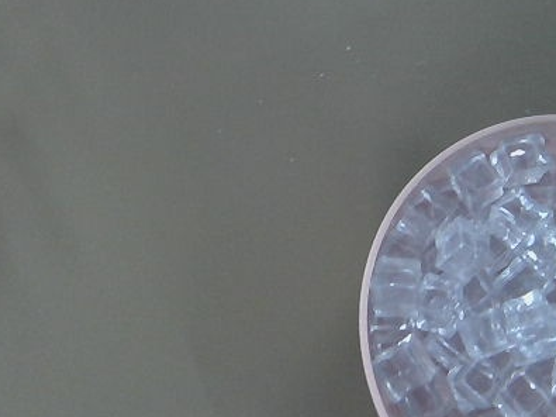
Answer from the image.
**Quick one: depth of point [55, 96] in centimetres? Leave out the unit.**
40.6

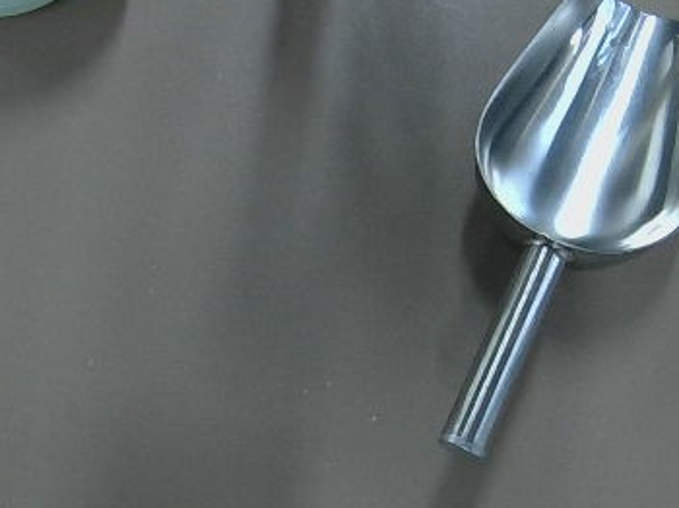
**Quick one: depth of point [363, 373] in centimetres? Leave out the unit.**
41.6

